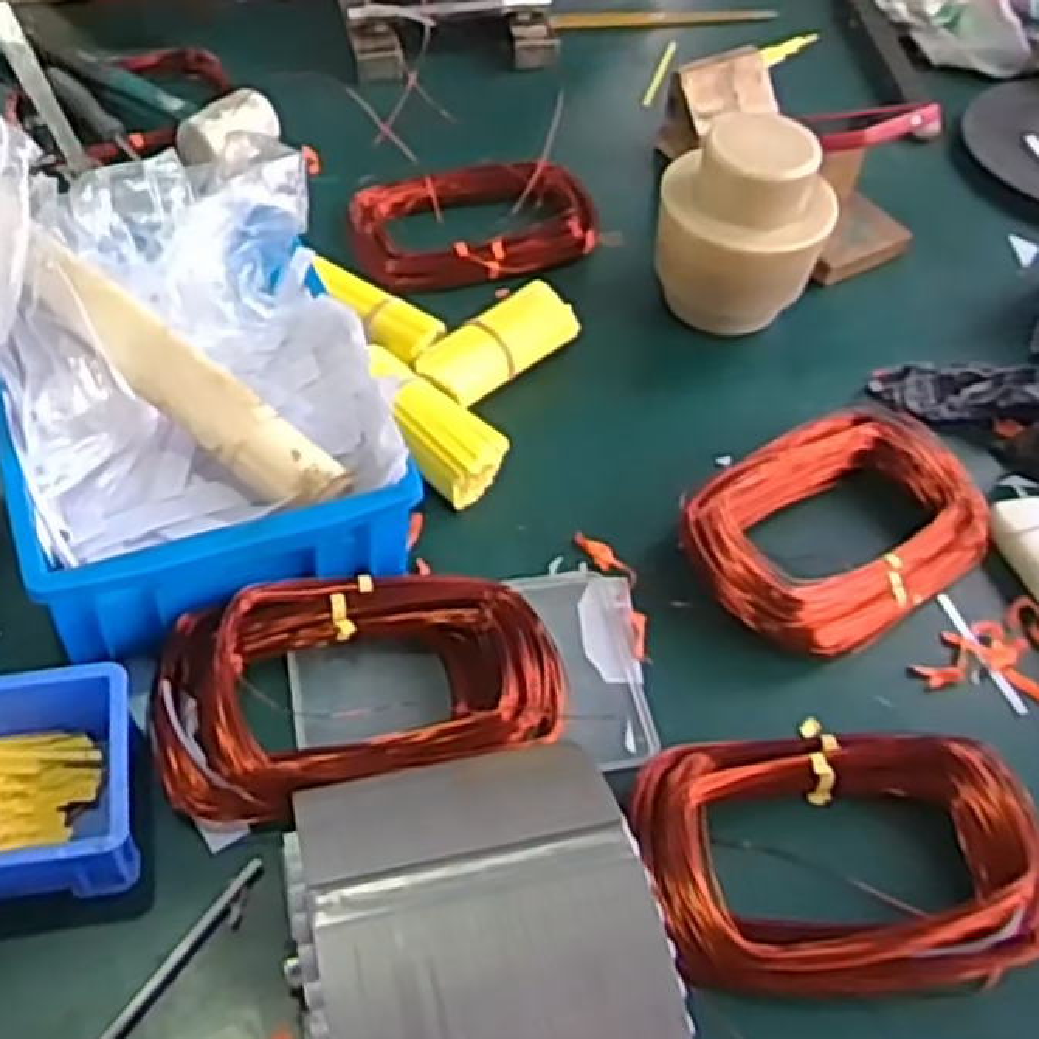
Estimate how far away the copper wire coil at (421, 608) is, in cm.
58.1
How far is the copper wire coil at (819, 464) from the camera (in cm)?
66.3
